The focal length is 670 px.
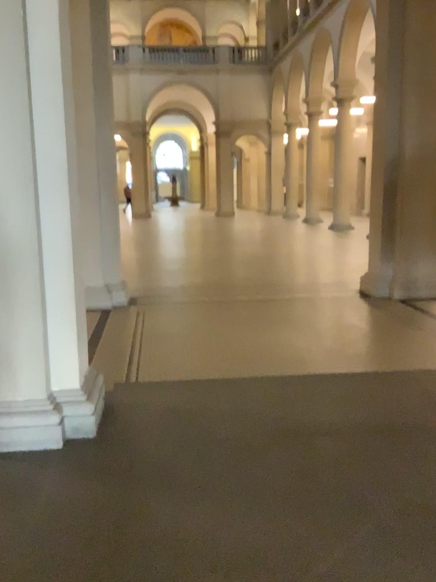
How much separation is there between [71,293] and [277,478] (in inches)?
69.4

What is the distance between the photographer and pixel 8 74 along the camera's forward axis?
3.77 metres

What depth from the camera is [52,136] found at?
3.94 metres

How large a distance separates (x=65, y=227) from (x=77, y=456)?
138 cm

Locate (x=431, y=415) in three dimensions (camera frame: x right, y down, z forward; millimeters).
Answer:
(1416, 826, 4394)

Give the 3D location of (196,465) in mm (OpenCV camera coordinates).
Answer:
(-119, 970, 3690)

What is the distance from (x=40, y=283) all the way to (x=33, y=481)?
1174mm

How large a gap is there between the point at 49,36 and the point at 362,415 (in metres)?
3.06

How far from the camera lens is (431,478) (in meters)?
3.48

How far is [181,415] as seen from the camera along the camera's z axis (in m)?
4.48

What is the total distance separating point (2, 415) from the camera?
4.04m

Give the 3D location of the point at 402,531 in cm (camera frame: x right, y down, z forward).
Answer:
(83, 107, 295)

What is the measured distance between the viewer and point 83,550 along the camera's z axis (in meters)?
2.84

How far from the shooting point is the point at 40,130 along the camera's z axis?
3885 millimetres

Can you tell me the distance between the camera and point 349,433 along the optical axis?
411 cm

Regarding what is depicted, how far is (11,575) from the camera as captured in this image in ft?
8.72
